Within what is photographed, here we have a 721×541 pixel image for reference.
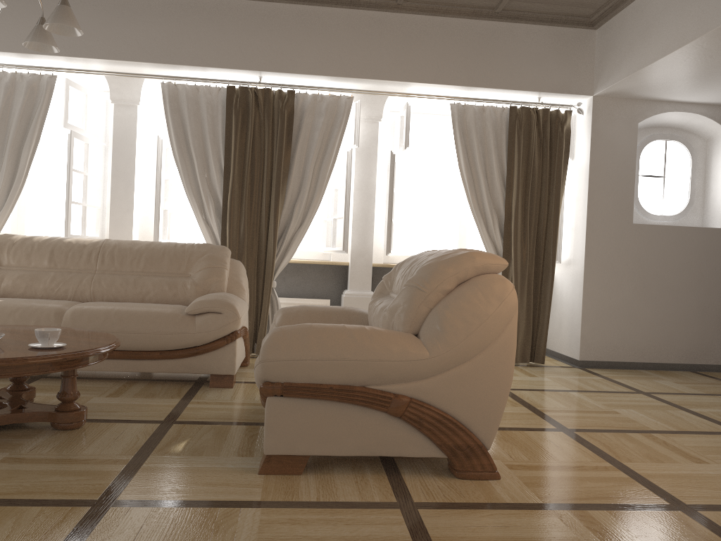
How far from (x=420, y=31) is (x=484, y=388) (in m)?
3.61

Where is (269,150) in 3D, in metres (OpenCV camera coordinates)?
(-0.75, -0.99, 5.13)

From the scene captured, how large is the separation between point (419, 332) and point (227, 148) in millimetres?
3139

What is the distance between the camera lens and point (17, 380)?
3.17 metres

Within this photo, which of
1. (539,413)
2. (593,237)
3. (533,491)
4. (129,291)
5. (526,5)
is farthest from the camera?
(593,237)

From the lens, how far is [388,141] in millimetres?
6015

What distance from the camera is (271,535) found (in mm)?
1854

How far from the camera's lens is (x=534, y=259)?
542cm

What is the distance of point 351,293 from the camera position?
562 centimetres

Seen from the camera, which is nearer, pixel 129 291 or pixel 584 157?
pixel 129 291

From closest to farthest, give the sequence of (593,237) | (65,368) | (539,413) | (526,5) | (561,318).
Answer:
(65,368) → (539,413) → (526,5) → (593,237) → (561,318)

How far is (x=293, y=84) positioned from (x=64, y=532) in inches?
159

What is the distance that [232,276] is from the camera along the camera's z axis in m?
4.53

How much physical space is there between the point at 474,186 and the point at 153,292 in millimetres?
2774

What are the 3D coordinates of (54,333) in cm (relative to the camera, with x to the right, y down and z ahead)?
(-131, 27, 266)

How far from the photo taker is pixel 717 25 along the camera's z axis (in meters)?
3.70

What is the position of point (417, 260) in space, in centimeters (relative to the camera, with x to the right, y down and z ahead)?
(27, -5, 299)

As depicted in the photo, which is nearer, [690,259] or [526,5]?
[526,5]

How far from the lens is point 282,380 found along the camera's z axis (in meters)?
2.34

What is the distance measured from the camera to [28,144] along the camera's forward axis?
5.00 m

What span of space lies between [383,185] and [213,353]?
2.78m

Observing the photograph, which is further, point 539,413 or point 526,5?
point 526,5

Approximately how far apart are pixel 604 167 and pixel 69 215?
178 inches
